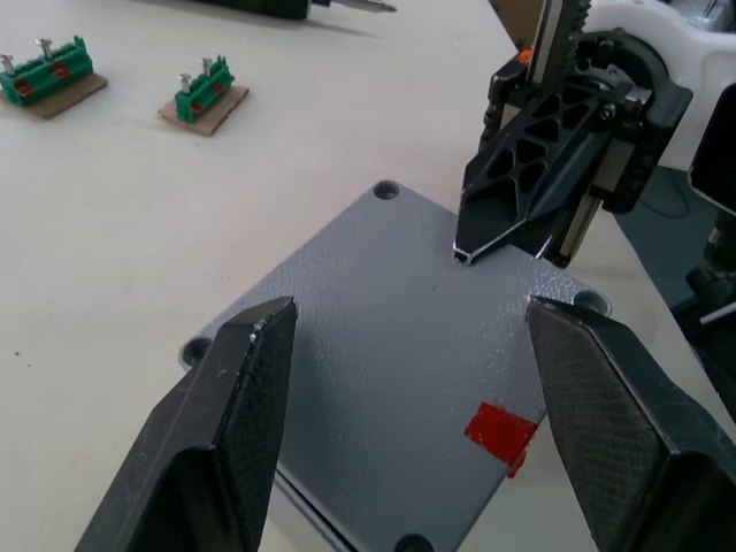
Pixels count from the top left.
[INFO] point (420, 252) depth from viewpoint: 11.7 cm
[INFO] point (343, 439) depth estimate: 8.9 cm
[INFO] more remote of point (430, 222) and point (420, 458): point (430, 222)
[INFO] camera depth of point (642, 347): 7.1 cm
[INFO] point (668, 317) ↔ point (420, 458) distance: 20.3 cm
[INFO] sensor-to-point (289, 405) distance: 9.3 cm
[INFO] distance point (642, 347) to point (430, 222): 6.3 cm
